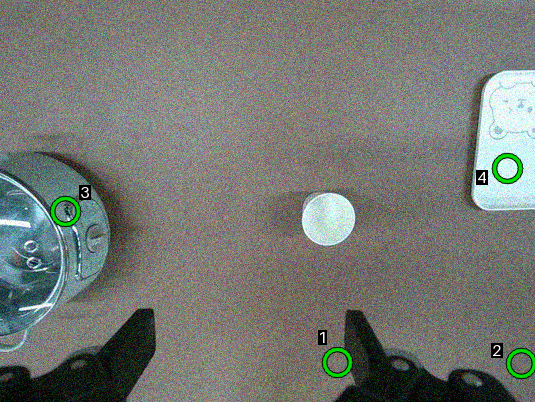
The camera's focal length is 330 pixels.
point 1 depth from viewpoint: 0.605 meters.
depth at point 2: 0.610 meters.
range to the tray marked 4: 0.533 meters.
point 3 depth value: 0.433 meters.
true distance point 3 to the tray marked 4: 0.680 meters.
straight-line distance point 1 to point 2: 0.351 meters.
